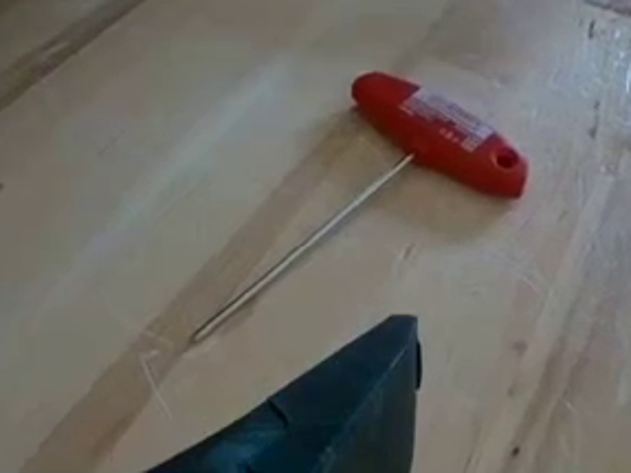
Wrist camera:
Going straight from the spot at <524, 456> to the red-handled screwdriver seen at <436, 133> covers 0.117 meters.
The distance between the lens and the spot at <524, 456> is 0.190 meters.
The spot at <300, 188> lies at a distance from the spot at <504, 23> of about 0.140 meters.
The scene depth at the red-handled screwdriver seen at <436, 133> is 0.252 meters.
Of the pair the spot at <504, 23> and the spot at <231, 258>, the one farther out is the spot at <504, 23>.
The z-distance from the camera to the spot at <18, 311> is 0.227 meters.
Looking at the spot at <108, 331> and the spot at <300, 188>, what sits nearer the lens is the spot at <108, 331>.
The camera sees the spot at <176, 368> at a depth of 0.213 meters.
